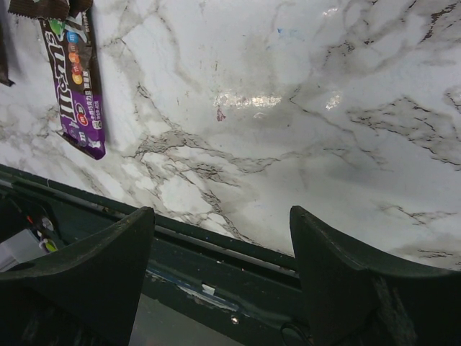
From the fingertips, how far forward (along the gripper axis) is the packet at (68, 37)?
=> 5.1 in
What left-right shift would put the TCP in line with the packet at (68, 37)?
=> 4.5 in to the left
